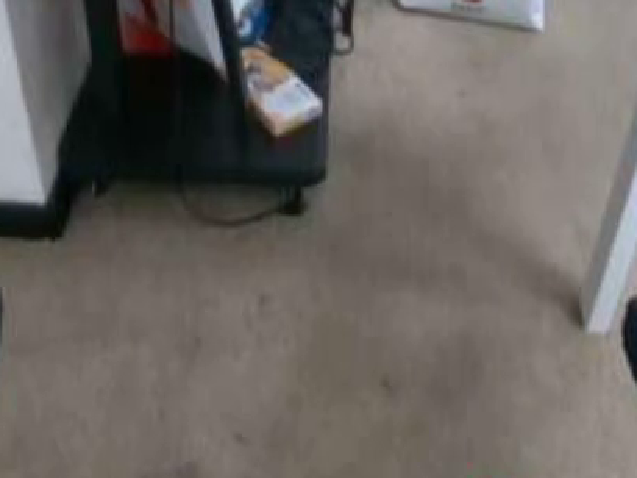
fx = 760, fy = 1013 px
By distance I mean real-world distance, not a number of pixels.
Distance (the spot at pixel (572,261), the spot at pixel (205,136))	57.9 centimetres
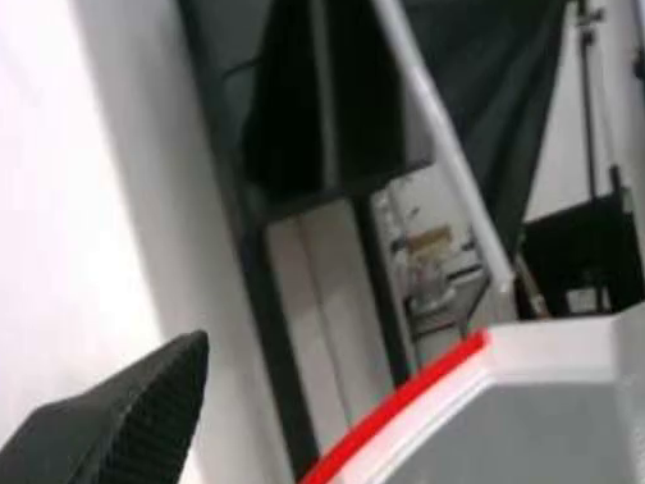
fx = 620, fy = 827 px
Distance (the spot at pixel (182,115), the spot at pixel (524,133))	67.7 centimetres
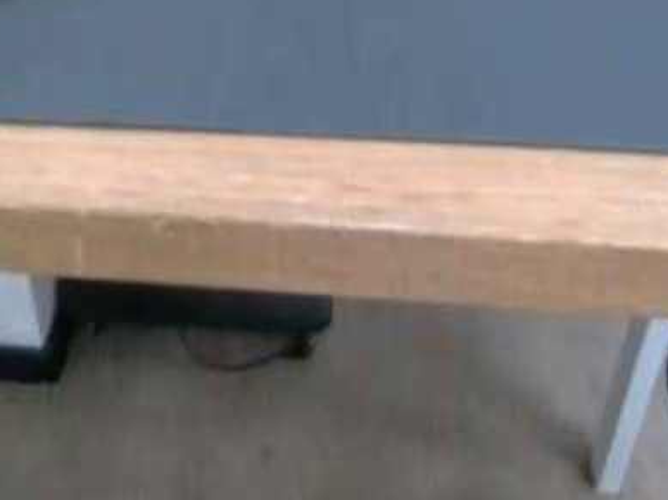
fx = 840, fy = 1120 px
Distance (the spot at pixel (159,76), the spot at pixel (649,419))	110.0 centimetres
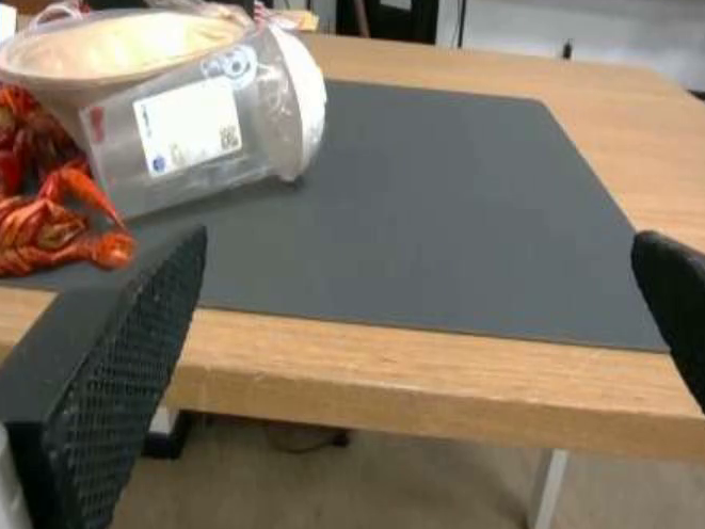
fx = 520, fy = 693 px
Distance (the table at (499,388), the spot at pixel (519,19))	285.5 centimetres
